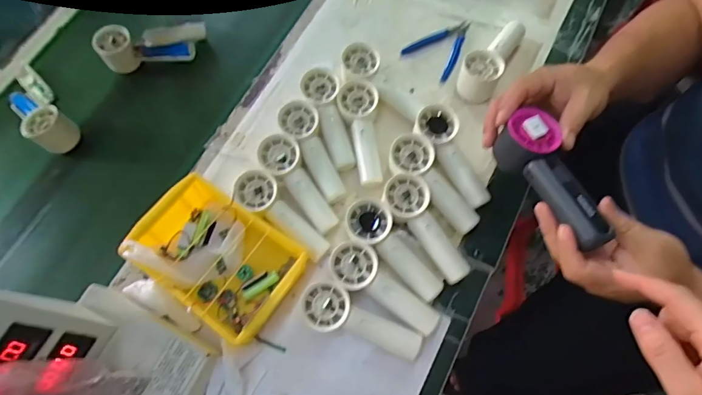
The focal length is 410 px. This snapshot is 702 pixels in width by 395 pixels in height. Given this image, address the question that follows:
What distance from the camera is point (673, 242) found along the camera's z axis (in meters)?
0.388

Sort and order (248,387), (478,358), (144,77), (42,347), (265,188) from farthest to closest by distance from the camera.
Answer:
(478,358) > (144,77) > (265,188) > (248,387) > (42,347)

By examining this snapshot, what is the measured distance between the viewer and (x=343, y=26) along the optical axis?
68.9cm

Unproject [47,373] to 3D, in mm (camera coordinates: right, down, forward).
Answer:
(-306, 177, 410)

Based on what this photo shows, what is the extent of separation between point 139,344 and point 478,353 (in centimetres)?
83.3

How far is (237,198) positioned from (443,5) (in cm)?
47.6

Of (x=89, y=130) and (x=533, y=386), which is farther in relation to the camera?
(x=533, y=386)

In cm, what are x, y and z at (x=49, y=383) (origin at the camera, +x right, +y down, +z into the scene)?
(-30.8, 19.0, 41.6)

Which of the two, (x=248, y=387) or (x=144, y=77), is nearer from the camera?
(x=248, y=387)

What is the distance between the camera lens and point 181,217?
1.896ft

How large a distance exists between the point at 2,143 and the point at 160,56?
1.071ft

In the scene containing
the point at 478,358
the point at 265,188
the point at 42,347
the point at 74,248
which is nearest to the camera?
the point at 42,347

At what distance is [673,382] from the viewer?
0.262 metres

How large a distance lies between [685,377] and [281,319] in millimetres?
379

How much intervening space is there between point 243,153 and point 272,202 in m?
0.133

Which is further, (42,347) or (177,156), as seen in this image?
(177,156)

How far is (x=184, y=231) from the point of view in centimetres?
53.6

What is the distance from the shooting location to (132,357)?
18.34 inches

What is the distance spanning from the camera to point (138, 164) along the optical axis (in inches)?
29.12

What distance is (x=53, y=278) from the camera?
1.980ft

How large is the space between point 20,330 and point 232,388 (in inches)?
8.56

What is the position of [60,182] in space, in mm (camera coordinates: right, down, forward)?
(-485, -25, 681)

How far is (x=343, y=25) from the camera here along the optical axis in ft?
2.261
